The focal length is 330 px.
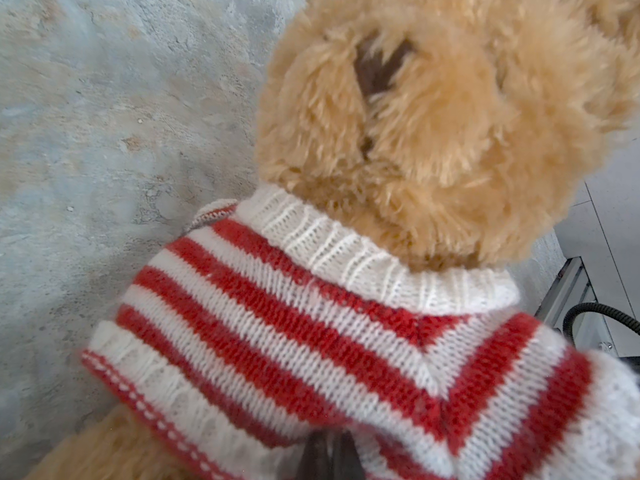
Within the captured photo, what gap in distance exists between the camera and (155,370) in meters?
0.096

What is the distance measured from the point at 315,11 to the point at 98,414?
6.08 inches

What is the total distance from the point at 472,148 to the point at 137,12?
0.624 ft

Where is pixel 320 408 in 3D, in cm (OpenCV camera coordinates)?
(0.0, 4.0, 8.3)

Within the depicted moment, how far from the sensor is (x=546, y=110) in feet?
0.300

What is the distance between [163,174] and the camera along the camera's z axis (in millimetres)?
170

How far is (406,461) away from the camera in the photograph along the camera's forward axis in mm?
80

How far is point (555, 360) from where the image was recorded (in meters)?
0.079

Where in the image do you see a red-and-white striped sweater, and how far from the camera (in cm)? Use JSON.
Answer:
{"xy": [307, 333], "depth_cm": 8.9}

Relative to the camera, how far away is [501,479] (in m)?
0.073

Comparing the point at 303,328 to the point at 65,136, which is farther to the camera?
the point at 65,136

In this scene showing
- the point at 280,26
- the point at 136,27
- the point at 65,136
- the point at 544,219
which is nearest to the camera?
the point at 544,219

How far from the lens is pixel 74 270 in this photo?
13.8cm

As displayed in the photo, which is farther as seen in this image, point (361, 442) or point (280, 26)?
point (280, 26)

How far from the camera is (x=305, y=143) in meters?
0.095

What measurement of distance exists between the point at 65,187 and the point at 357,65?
132mm

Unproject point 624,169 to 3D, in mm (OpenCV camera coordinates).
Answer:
(446, -96, 481)

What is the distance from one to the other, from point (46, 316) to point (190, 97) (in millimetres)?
122
